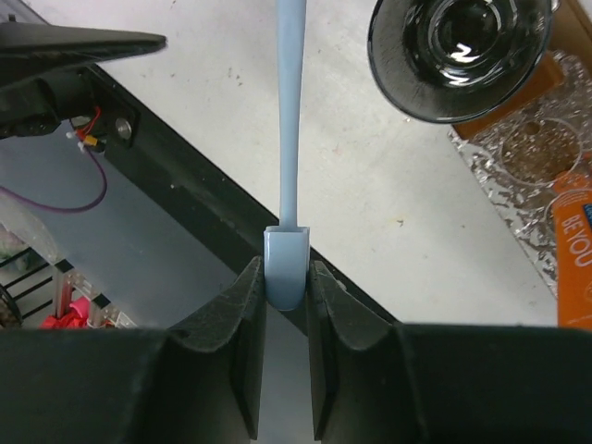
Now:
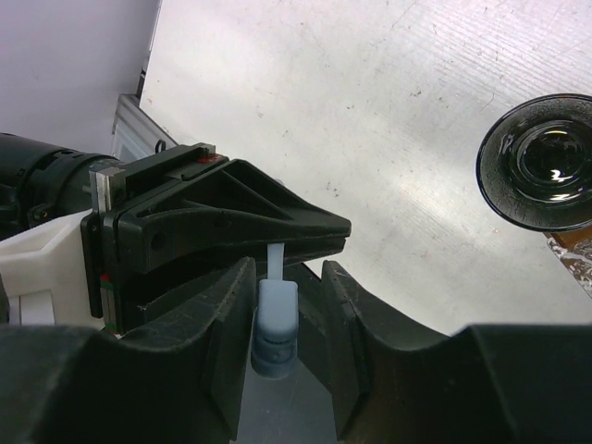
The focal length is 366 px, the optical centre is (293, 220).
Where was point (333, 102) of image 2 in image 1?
out of view
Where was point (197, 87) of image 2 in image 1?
out of view
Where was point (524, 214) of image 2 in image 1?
[421, 103]
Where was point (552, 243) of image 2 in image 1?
[452, 135]
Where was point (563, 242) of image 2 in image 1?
[462, 134]
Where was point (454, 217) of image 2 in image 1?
[365, 106]
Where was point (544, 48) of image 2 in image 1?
out of view
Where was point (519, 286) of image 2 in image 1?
[427, 178]
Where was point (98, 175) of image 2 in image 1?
out of view
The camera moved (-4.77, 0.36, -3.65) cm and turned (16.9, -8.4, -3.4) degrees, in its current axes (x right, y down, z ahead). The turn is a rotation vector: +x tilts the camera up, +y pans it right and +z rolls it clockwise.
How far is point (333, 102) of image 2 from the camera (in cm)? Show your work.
Same point in image 1: out of view, so can't triangulate
Estimated depth ≈ 45.0 cm
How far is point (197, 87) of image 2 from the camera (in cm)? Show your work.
Same point in image 1: out of view, so can't triangulate
Estimated depth ≈ 59.5 cm
